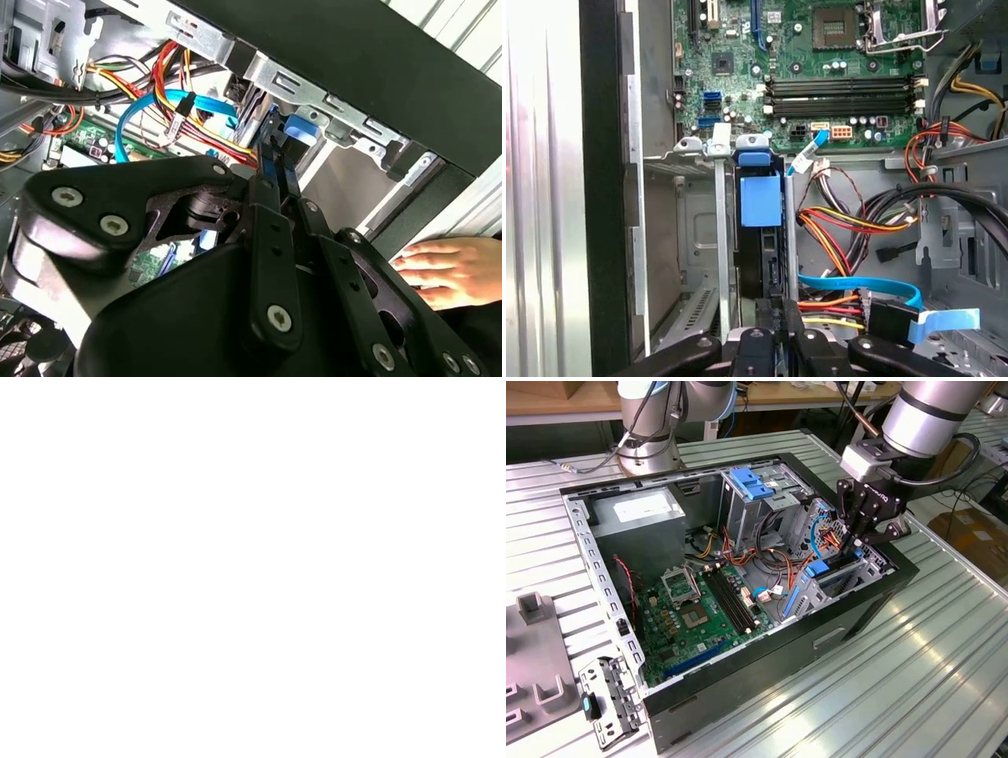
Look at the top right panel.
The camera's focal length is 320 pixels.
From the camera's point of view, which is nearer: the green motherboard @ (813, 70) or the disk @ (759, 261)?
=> The disk.
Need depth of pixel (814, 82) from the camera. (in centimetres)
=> 30.7 cm.
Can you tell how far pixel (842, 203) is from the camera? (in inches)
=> 11.2 in.
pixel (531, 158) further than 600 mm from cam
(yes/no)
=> No.
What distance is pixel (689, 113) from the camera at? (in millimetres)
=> 311 mm.
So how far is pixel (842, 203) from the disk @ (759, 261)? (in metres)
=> 0.139 m.
